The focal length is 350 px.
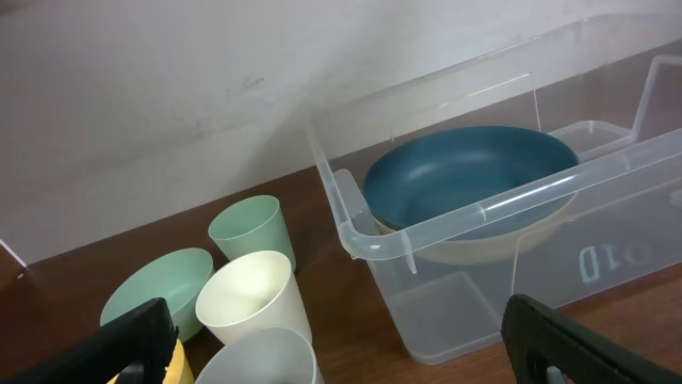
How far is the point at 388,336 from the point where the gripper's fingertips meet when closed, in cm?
21.4

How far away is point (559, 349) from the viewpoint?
7.2 centimetres

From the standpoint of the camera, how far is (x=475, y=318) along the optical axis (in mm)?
241

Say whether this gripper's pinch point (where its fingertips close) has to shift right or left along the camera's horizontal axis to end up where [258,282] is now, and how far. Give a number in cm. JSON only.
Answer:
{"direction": "left", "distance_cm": 7.2}

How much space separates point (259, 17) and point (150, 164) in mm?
305

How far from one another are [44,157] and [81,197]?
0.083 metres

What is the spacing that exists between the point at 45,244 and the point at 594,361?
80.9cm

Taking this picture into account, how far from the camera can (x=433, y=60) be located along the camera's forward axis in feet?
1.922

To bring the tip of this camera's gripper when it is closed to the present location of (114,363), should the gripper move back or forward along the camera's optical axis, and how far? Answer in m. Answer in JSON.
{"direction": "back", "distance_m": 0.024}

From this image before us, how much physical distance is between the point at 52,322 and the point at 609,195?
24.19 inches

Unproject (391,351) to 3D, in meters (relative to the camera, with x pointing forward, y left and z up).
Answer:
(0.275, -0.039, -0.127)

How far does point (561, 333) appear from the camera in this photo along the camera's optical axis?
72mm

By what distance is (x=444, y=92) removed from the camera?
0.416m

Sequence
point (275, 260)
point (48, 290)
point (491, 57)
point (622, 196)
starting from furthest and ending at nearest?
point (48, 290), point (491, 57), point (275, 260), point (622, 196)

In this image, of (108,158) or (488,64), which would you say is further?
(108,158)

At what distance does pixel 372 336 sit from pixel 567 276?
0.155 meters

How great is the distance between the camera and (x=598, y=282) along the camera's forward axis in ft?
0.833

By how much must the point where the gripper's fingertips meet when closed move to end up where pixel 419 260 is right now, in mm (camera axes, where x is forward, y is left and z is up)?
(105, -45, -5)

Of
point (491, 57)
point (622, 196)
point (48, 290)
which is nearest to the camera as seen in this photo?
point (622, 196)

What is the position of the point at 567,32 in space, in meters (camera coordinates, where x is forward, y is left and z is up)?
(0.407, -0.268, 0.190)

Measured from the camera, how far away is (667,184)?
0.700ft

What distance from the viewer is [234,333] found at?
23.4 centimetres

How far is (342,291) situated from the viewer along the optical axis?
0.346m

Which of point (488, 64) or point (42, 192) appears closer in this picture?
point (488, 64)

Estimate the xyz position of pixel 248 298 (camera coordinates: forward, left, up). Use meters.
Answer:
(0.301, 0.081, -0.091)

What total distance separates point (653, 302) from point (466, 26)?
18.97 inches

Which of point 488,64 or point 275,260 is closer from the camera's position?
point 275,260
